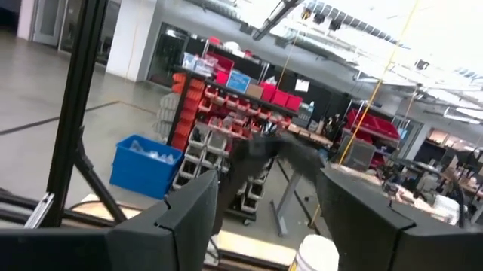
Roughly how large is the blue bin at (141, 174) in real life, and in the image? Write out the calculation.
Physical size ≈ 54.2 cm
Opposite edges: (115, 156), (174, 175)
Apparent size = √((174 − 115)² + (175 − 156)²) = 62 px
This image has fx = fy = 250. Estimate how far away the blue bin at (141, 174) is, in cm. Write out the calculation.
Depth = focal length × physical size ÷ apparent size = 250 × 54.2 ÷ 62 = 218.5 cm
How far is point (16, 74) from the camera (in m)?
3.885
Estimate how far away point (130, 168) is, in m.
2.175
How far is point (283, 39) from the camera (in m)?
4.879
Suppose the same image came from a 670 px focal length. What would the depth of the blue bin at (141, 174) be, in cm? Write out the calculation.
Depth = focal length × physical size ÷ apparent size = 670 × 54.2 ÷ 62 = 585.7 cm
